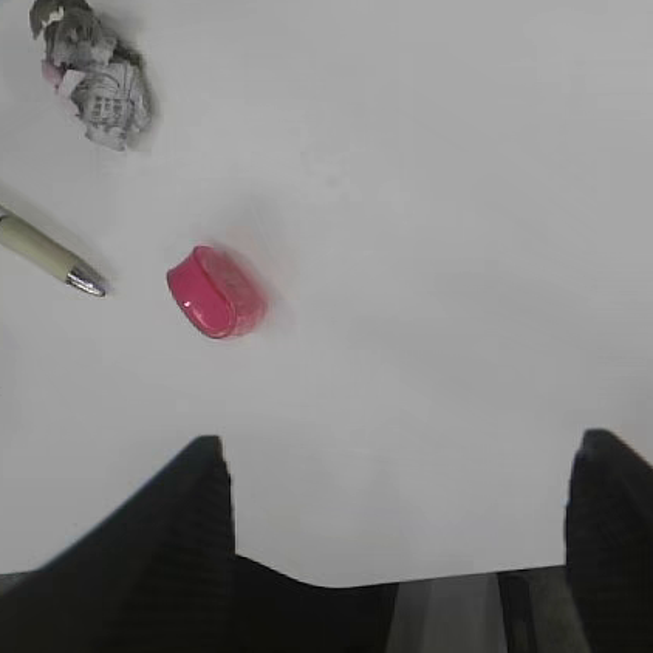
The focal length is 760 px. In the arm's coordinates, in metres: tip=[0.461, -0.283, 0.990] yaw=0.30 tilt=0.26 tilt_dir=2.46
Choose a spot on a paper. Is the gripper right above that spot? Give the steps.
Paper: pixel (95, 73)
Going straight down, the gripper lands at: (457, 256)
Error right in the image ≈ -0.151 m
Error up in the image ≈ 0.074 m
Image right, in the arm's axes = (cos(yaw), sin(yaw)) = (cos(0.30), sin(0.30)) = (0.955, 0.296)
Image up, in the arm's axes = (-sin(yaw), cos(yaw)) = (-0.296, 0.955)
Move = error right × image right + error up × image up = -0.151 × (0.955, 0.296) + 0.074 × (-0.296, 0.955) = (-0.166, 0.026) m
New position = tip + move = (0.461, -0.283) + (-0.166, 0.026) = (0.295, -0.257) m
Length of the move = √((-0.166)² + 0.026²) = 0.168 m
Lined up (within 0.02 m)? 0.168 ≥ 0.02, so no
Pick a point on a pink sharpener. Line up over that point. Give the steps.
Pink sharpener: pixel (211, 287)
Going straight down, the gripper lands at: (457, 256)
Error right in the image ≈ -0.095 m
Error up in the image ≈ -0.008 m
Image right, in the arm's axes = (cos(yaw), sin(yaw)) = (cos(0.30), sin(0.30)) = (0.955, 0.296)
Image up, in the arm's axes = (-sin(yaw), cos(yaw)) = (-0.296, 0.955)
Move = error right × image right + error up × image up = -0.095 × (0.955, 0.296) + (-0.008) × (-0.296, 0.955) = (-0.088, -0.036) m
New position = tip + move = (0.461, -0.283) + (-0.088, -0.036) = (0.373, -0.319) m
Length of the move = √((-0.088)² + (-0.036)²) = 0.095 m
Lined up before moving (within 0.02 m)? 0.095 ≥ 0.02, so no
